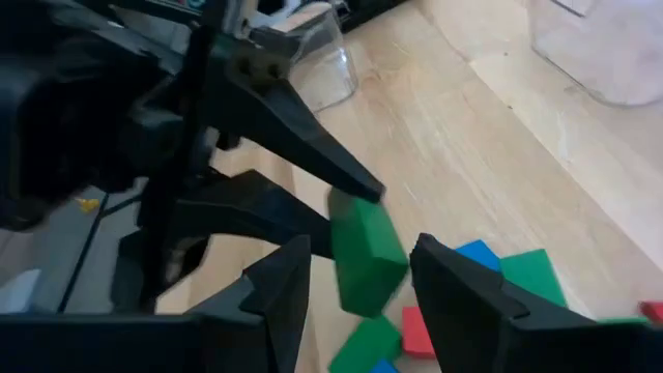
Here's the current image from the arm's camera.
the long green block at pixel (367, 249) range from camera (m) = 0.115
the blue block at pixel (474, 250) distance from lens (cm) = 25.5
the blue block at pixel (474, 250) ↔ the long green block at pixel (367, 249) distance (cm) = 17.2
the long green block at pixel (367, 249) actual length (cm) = 4.4
